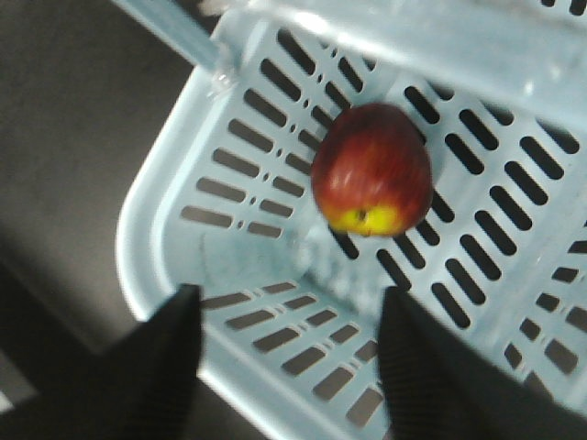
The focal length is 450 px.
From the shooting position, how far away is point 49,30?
1.534 feet

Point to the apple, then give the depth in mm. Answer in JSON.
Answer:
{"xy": [371, 169], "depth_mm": 238}

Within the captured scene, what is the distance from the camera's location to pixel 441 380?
0.256 ft

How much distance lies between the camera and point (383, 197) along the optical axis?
24.0cm

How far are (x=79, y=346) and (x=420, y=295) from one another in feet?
0.935

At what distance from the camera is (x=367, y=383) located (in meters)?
0.216

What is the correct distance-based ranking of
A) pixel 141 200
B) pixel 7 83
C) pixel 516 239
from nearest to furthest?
1. pixel 141 200
2. pixel 516 239
3. pixel 7 83

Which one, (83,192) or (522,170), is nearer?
(522,170)

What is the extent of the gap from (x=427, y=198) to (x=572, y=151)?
9.4 cm

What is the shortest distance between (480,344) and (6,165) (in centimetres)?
45.3

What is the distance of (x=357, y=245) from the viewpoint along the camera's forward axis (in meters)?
0.307

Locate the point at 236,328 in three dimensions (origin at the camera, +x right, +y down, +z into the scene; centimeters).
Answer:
(-2.8, 5.8, 21.4)

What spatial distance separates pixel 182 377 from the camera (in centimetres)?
9.9

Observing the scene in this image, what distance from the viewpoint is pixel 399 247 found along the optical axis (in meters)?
0.300

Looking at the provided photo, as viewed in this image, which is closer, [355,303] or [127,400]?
[127,400]

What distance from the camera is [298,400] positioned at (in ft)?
0.607

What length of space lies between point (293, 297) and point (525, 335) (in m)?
0.133

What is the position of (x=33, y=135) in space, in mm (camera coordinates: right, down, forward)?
(-258, -70, 451)
